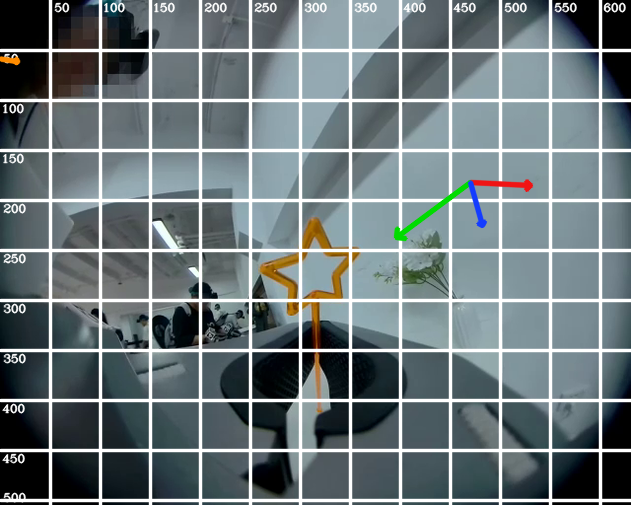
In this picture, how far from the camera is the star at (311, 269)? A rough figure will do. Approximately 91 cm.
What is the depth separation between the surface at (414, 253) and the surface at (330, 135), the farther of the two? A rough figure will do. Approximately 16 cm.
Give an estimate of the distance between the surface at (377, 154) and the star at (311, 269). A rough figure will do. Approximately 70 cm.
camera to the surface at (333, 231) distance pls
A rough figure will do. Approximately 68 cm.
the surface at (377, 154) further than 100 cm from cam No.
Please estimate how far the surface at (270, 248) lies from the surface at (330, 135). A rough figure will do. Approximately 83 cm.
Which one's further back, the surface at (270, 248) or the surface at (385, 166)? The surface at (270, 248).
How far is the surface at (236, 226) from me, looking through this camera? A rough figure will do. Approximately 115 cm.
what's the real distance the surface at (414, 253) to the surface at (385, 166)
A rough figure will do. Approximately 32 cm.
